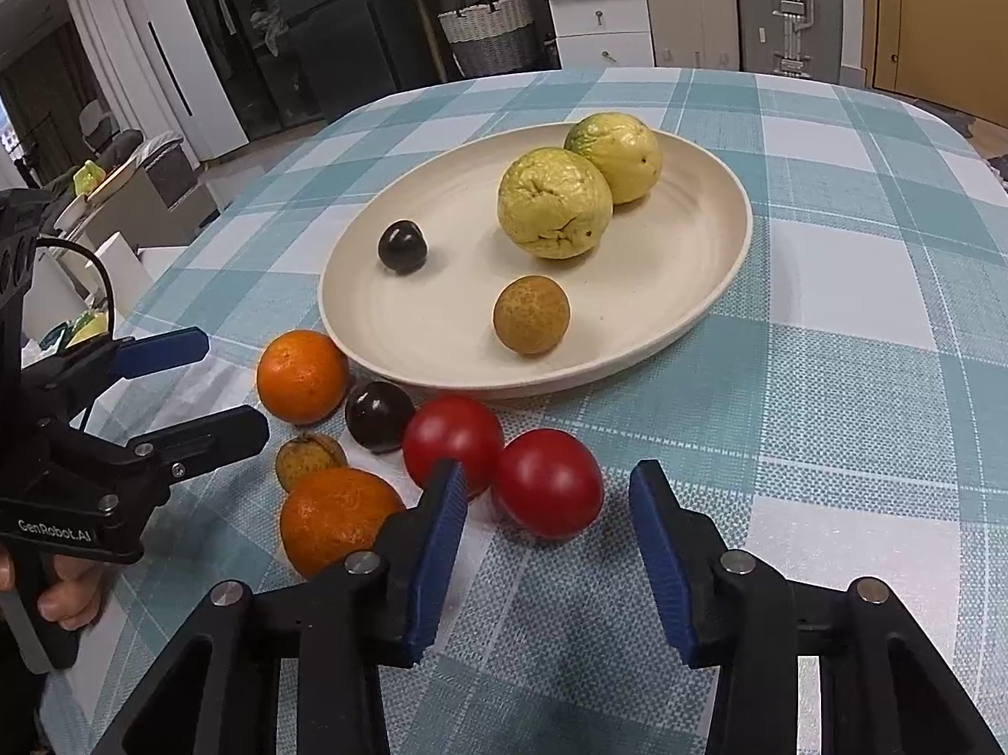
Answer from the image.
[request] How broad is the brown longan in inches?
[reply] 1.0 inches.
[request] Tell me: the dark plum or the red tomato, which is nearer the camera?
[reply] The red tomato.
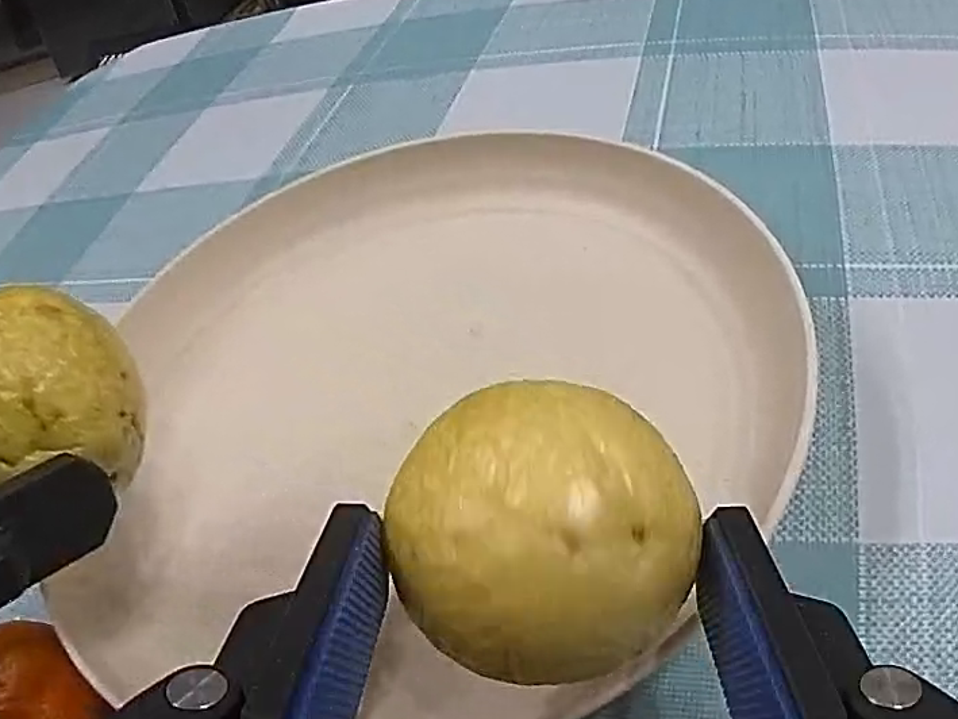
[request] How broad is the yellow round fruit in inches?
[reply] 1.7 inches.
